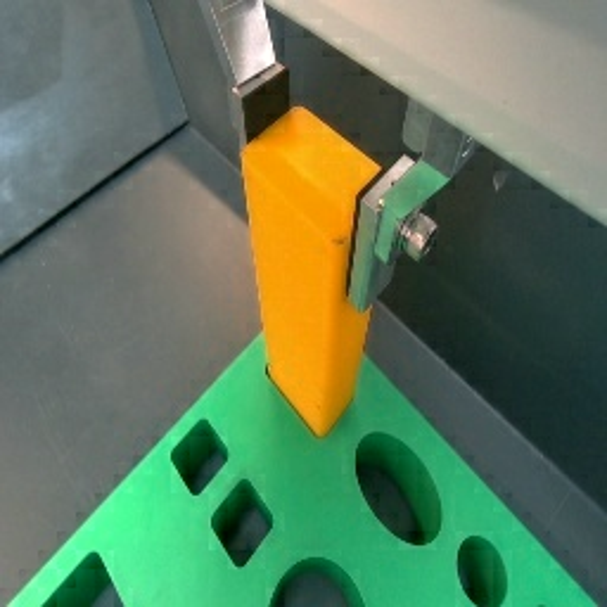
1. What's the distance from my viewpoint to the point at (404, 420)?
About 23.3 cm.
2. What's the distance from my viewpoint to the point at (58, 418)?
About 27.7 cm.
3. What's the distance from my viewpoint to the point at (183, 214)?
About 36.9 cm.
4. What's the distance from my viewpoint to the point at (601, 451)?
About 25.0 cm.
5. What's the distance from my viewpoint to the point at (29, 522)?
About 24.6 cm.
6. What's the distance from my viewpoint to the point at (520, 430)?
About 28.3 cm.
